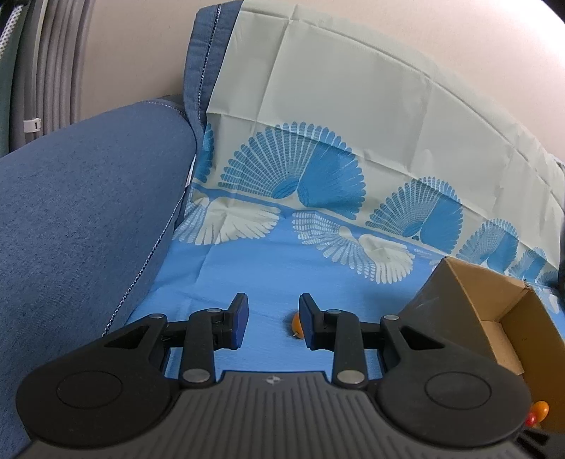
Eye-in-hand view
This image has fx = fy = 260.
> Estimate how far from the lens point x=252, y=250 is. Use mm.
405
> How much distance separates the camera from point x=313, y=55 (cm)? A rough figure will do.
39
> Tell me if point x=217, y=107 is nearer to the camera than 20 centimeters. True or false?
false
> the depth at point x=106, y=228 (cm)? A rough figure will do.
19
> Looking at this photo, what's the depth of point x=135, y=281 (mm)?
262
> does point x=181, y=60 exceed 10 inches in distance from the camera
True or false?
true
